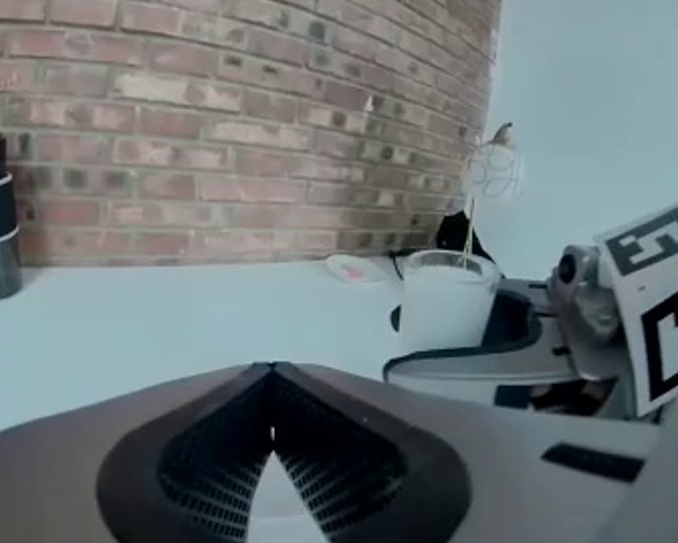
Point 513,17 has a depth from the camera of seventy-eight centimetres.
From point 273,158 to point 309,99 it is fifteen centimetres.
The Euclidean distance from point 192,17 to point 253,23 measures eleven centimetres.
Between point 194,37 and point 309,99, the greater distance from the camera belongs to point 309,99.
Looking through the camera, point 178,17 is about thirty-five centimetres away.
